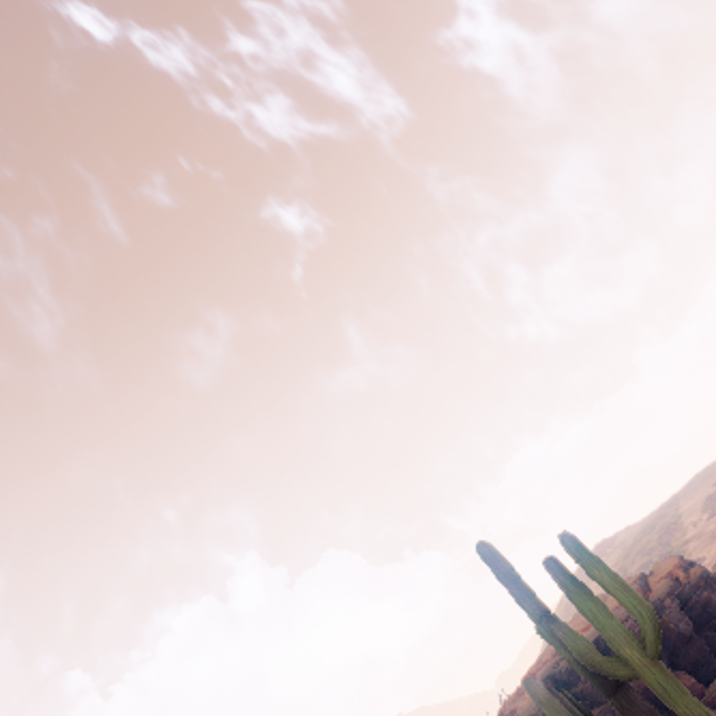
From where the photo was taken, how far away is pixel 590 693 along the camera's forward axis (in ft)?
59.2

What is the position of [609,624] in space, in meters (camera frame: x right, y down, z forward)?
(2.86, 2.94, 7.40)

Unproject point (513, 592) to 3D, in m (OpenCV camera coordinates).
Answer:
(2.04, 2.91, 8.51)

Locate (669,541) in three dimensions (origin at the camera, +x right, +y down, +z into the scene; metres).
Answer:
(33.85, 19.48, 69.83)

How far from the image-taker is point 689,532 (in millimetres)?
67973

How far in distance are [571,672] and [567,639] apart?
43.9ft

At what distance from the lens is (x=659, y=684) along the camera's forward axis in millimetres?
6983

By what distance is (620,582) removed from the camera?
744 cm

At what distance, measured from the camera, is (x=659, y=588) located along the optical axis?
67.5 feet

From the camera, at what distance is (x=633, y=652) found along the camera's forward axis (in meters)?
7.19

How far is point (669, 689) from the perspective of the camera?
692 cm

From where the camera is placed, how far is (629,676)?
7.20 m

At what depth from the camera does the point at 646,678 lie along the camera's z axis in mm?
7061
